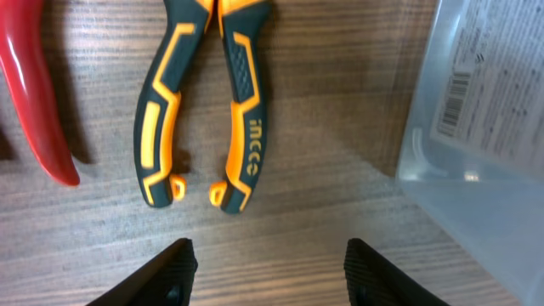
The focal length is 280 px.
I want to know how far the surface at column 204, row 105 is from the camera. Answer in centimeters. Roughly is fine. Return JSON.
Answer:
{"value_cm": 13}
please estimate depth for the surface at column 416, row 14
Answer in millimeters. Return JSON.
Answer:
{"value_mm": 131}
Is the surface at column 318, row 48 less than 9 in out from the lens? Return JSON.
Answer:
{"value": true}
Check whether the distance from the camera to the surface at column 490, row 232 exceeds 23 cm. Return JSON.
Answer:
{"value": false}
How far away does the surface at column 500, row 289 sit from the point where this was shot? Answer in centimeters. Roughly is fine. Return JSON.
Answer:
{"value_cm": 22}
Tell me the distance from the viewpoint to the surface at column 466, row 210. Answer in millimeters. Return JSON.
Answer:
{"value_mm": 104}
